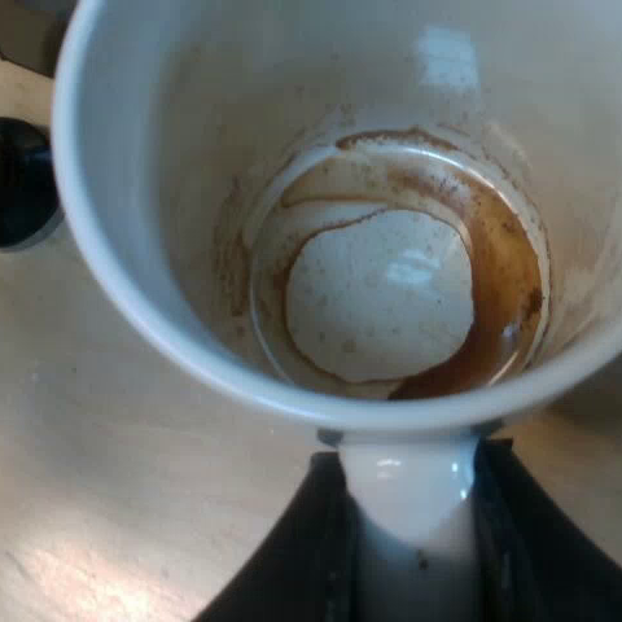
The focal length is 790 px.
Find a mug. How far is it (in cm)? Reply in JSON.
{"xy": [167, 259], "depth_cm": 11.9}
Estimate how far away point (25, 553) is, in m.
0.278
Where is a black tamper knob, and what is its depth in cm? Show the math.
Position in the image: (5, 182)
Opposite edges: (15, 118), (15, 245)
Span in pixels = 245 - 118 = 127 px
True span ≈ 4.9 cm
Depth = focal length × true span / span in pixels = 790 × 4.9 / 127 = 30.5 cm
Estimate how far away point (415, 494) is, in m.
0.097
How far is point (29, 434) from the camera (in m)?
0.286
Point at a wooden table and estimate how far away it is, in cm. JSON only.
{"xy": [128, 493], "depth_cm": 28.0}
